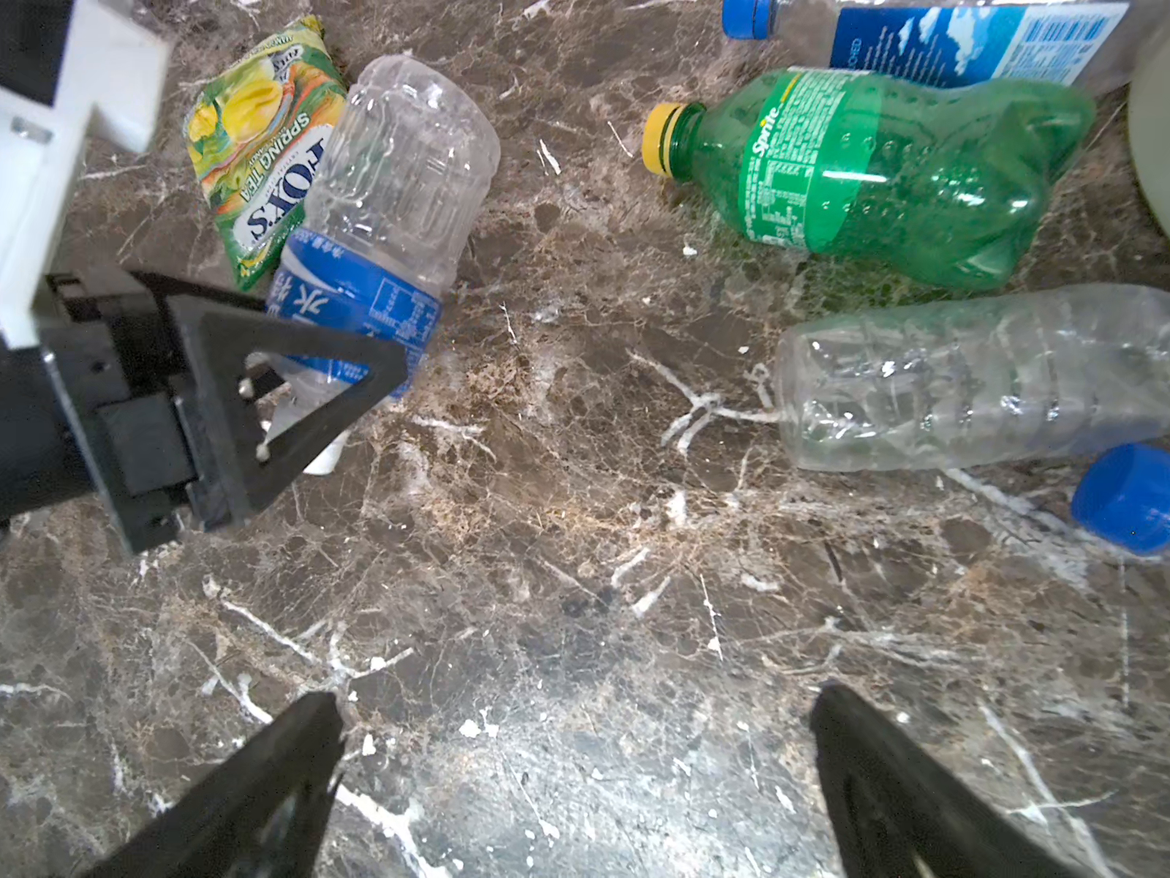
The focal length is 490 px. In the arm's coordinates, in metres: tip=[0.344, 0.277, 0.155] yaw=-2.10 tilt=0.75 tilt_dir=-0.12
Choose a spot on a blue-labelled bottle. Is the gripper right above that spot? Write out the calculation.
Blue-labelled bottle: pixel (962, 37)
Going straight down, the gripper lands at: (679, 615)
Gap right in the picture ≈ 0.123 m
Gap up in the picture ≈ 0.208 m
Picture right, in the arm's axes = (cos(yaw), sin(yaw)) = (cos(-2.10), sin(-2.10)) = (-0.505, -0.863)
Picture up, in the arm's axes = (-sin(yaw), cos(yaw)) = (0.863, -0.505)
Move = gap right * picture right + gap up * picture up = 0.123 * (-0.505, -0.863) + 0.208 * (0.863, -0.505) = (0.117, -0.211) m
Goal = tip + move = (0.344, 0.277) + (0.117, -0.211) = (0.461, 0.066) m
Length of the move = sqrt(0.117^2 + (-0.211)^2) = 0.241 m
Lined up (within 0.02 m)? 0.241 >= 0.02, so no
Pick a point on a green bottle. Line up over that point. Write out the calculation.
Green bottle: pixel (885, 167)
Going straight down, the gripper lands at: (679, 615)
Gap right in the picture ≈ 0.087 m
Gap up in the picture ≈ 0.150 m
Picture right, in the arm's axes = (cos(yaw), sin(yaw)) = (cos(-2.10), sin(-2.10)) = (-0.505, -0.863)
Picture up, in the arm's axes = (-sin(yaw), cos(yaw)) = (0.863, -0.505)
Move = gap right * picture right + gap up * picture up = 0.087 * (-0.505, -0.863) + 0.150 * (0.863, -0.505) = (0.086, -0.151) m
Goal = tip + move = (0.344, 0.277) + (0.086, -0.151) = (0.430, 0.126) m
Length of the move = sqrt(0.086^2 + (-0.151)^2) = 0.174 m
Lined up before moving (within 0.02 m)? 0.174 >= 0.02, so no
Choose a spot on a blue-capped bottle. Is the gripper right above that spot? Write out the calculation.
Blue-capped bottle: pixel (1145, 498)
Going straight down, the gripper lands at: (679, 615)
Gap right in the picture ≈ 0.150 m
Gap up in the picture ≈ 0.043 m
Picture right, in the arm's axes = (cos(yaw), sin(yaw)) = (cos(-2.10), sin(-2.10)) = (-0.505, -0.863)
Picture up, in the arm's axes = (-sin(yaw), cos(yaw)) = (0.863, -0.505)
Move = gap right * picture right + gap up * picture up = 0.150 * (-0.505, -0.863) + 0.043 * (0.863, -0.505) = (-0.039, -0.151) m
Goal = tip + move = (0.344, 0.277) + (-0.039, -0.151) = (0.305, 0.126) m
Length of the move = sqrt((-0.039)^2 + (-0.151)^2) = 0.156 m
Lined up (within 0.02 m)? 0.156 >= 0.02, so no
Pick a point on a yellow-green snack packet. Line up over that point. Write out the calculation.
Yellow-green snack packet: pixel (264, 145)
Going straight down, the gripper lands at: (679, 615)
Gap right in the picture ≈ -0.257 m
Gap up in the picture ≈ 0.276 m
Picture right, in the arm's axes = (cos(yaw), sin(yaw)) = (cos(-2.10), sin(-2.10)) = (-0.505, -0.863)
Picture up, in the arm's axes = (-sin(yaw), cos(yaw)) = (0.863, -0.505)
Move = gap right * picture right + gap up * picture up = -0.257 * (-0.505, -0.863) + 0.276 * (0.863, -0.505) = (0.368, 0.082) m
Goal = tip + move = (0.344, 0.277) + (0.368, 0.082) = (0.712, 0.359) m
Length of the move = sqrt(0.368^2 + 0.082^2) = 0.377 m
Lined up before moving (within 0.02 m)? 0.377 >= 0.02, so no
